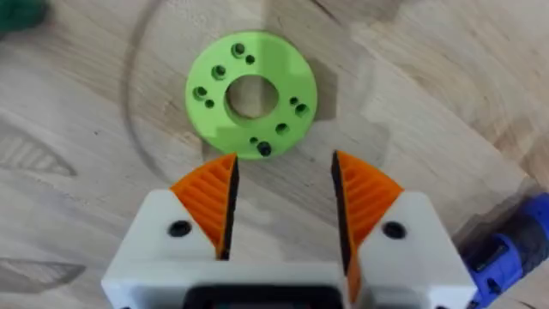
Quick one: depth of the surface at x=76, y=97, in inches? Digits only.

8.7

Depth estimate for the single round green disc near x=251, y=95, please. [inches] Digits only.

8.9

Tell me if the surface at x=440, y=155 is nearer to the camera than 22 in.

yes

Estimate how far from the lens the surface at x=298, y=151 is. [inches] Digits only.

9.9

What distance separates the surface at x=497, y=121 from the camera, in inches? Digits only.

9.9

